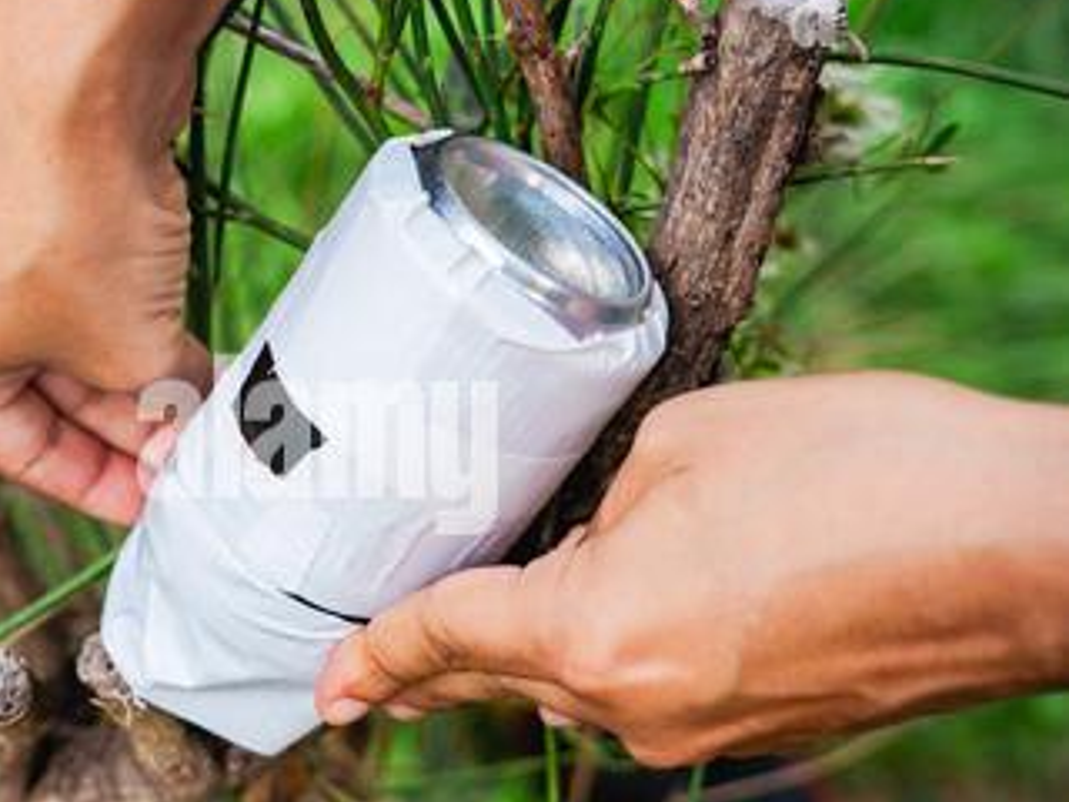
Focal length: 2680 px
<question>Range to the metal can lid (inches)? Return JSON.</question>
<answer>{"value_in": 19.7}</answer>
<question>What distance is the white taped can at (x=379, y=429) from the camera at (inches)? Return JSON.</question>
<answer>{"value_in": 19.7}</answer>
<question>does the camera sit more than 30 inches from pixel (x=385, y=476)
Return JSON.</question>
<answer>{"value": false}</answer>
<question>What's the camera's distance to pixel (x=629, y=352) (inches)? Return JSON.</question>
<answer>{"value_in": 19.5}</answer>
<question>what is distance of the black tape strip at (x=275, y=419) to the camera
Give it in inches. Return JSON.</question>
<answer>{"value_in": 20.3}</answer>
<question>How far is pixel (x=258, y=546) from where the picture was taken (inches)? Return JSON.</question>
<answer>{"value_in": 20.6}</answer>
<question>camera to pixel (x=91, y=131) distance pls
Give it in inches. Return JSON.</question>
<answer>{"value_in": 20.7}</answer>
<question>How far do you reckon the black tape strip at (x=275, y=419) is from the white taped can at (x=379, y=429) (inches)? Return JSON.</question>
<answer>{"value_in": 1.0}</answer>
